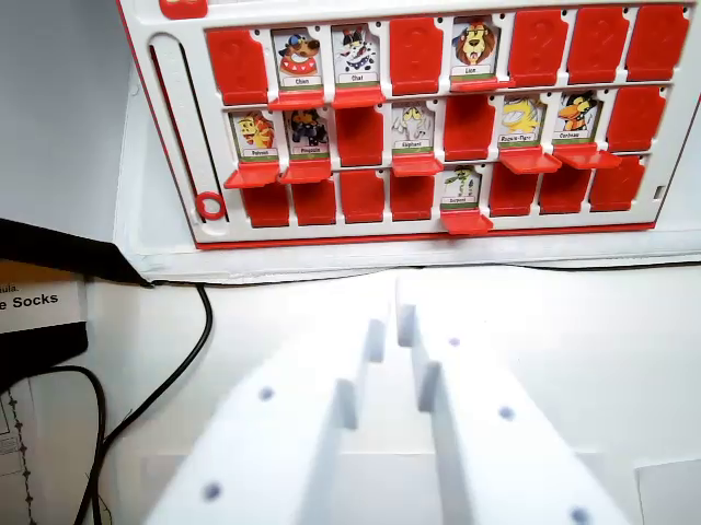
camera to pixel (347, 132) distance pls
0.226m
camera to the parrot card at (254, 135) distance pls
0.237m
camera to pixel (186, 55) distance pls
0.206m
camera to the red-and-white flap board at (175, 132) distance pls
0.231m
